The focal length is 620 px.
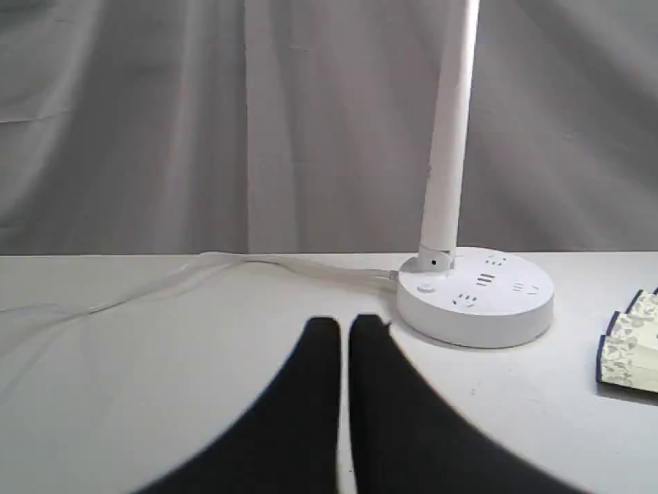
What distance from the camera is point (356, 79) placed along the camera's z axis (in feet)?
4.43

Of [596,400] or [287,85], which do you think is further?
[287,85]

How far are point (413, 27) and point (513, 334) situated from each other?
958 millimetres

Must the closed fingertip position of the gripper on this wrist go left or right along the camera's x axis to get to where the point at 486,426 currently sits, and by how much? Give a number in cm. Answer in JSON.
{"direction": "right", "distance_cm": 10.8}

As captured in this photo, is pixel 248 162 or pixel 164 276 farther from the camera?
pixel 248 162

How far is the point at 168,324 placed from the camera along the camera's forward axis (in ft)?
1.91

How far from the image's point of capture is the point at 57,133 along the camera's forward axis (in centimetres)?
145.4

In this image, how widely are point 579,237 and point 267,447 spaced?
157.2 cm

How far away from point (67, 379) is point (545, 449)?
365mm

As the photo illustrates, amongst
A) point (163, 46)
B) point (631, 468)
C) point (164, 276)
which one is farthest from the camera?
point (163, 46)

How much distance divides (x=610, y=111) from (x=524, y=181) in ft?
0.81

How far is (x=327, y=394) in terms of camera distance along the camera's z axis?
8.8cm

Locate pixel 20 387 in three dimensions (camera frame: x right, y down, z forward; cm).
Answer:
(-24.2, 11.0, 49.9)

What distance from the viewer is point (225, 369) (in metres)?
0.51

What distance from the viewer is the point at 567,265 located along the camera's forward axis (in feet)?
2.21

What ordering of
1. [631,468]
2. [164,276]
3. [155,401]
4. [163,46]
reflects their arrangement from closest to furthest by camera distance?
1. [631,468]
2. [155,401]
3. [164,276]
4. [163,46]

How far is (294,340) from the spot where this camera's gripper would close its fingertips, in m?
0.43

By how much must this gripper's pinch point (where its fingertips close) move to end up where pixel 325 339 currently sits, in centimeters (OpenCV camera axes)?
(-0.4, -0.7, -1.9)

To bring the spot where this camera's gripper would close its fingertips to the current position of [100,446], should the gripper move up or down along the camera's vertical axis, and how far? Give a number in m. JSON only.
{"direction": "down", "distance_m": 0.113}

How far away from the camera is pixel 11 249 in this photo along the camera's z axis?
1.57 m

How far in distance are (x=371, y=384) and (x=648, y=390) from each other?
0.45 meters

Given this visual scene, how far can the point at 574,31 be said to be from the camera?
1364 mm

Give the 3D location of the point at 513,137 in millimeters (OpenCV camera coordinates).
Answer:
(434, -258, 1443)

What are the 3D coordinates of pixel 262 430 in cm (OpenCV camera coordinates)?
(-0.8, 2.2, 7.7)

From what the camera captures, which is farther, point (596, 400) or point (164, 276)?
point (164, 276)

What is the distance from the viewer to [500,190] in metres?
1.48

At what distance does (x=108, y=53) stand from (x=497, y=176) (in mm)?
944
